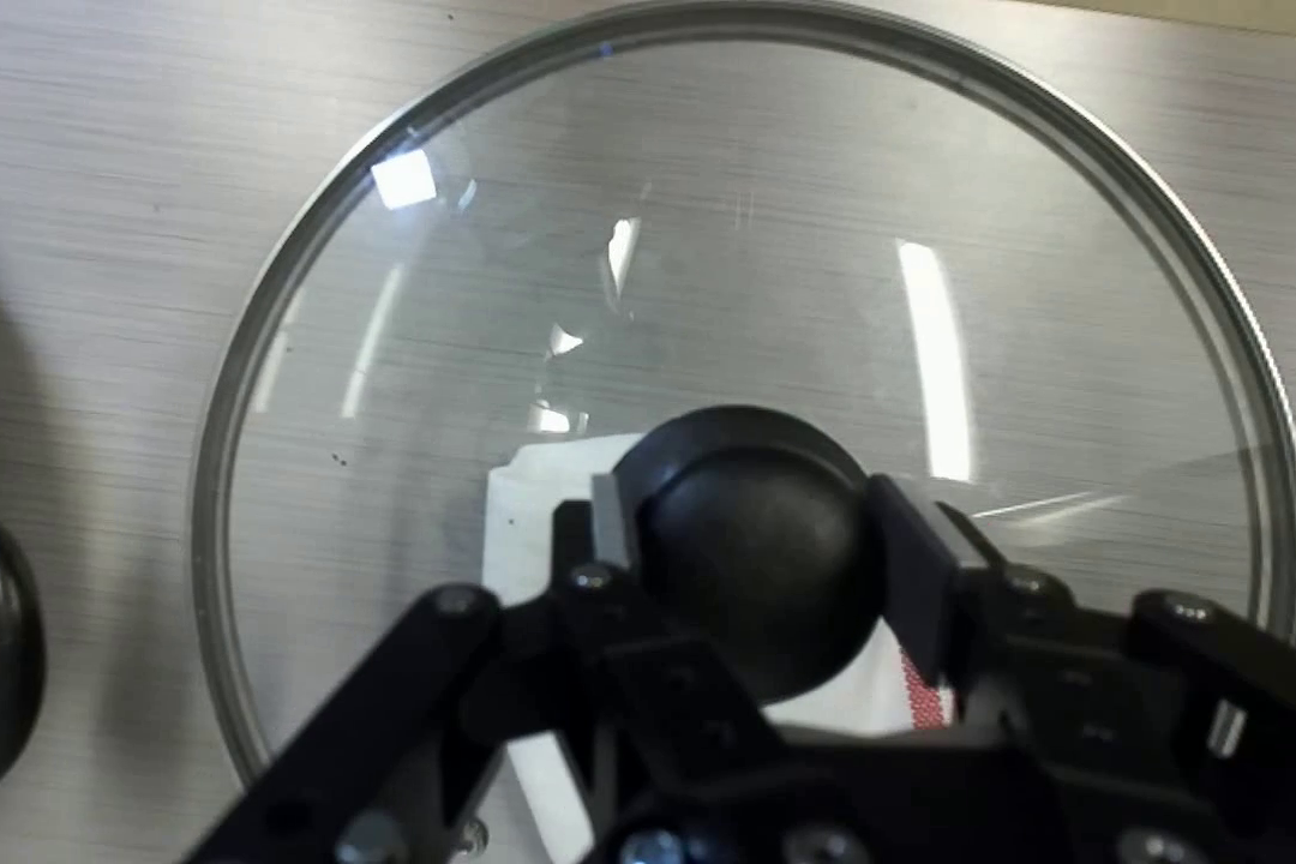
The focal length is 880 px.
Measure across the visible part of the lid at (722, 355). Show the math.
Real size ≈ 25.1 cm
Edge pixels: (205, 422), (1237, 290)
Apparent size = √((1237 − 205)² + (422 − 290)²) = 1040 px
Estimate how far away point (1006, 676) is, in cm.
9.8
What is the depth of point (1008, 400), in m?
0.315
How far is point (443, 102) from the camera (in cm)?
21.7
